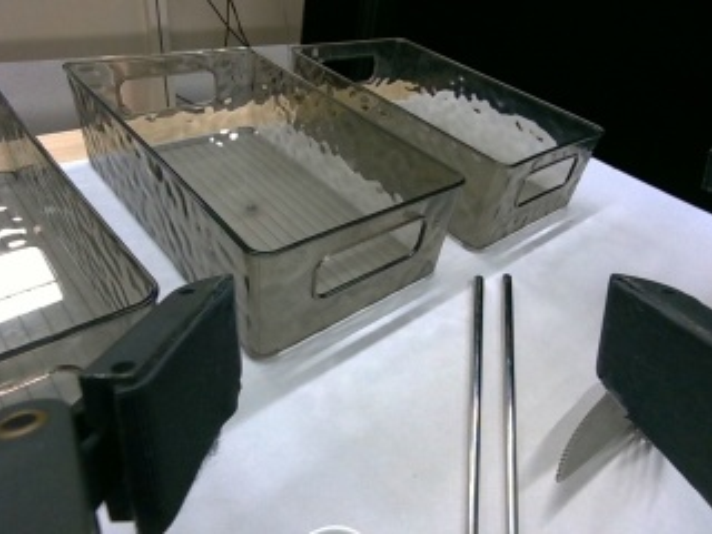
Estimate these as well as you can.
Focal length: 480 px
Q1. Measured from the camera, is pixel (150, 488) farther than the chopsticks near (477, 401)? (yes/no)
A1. No

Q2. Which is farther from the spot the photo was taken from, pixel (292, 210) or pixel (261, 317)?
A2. pixel (292, 210)

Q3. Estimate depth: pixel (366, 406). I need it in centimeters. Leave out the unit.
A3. 25

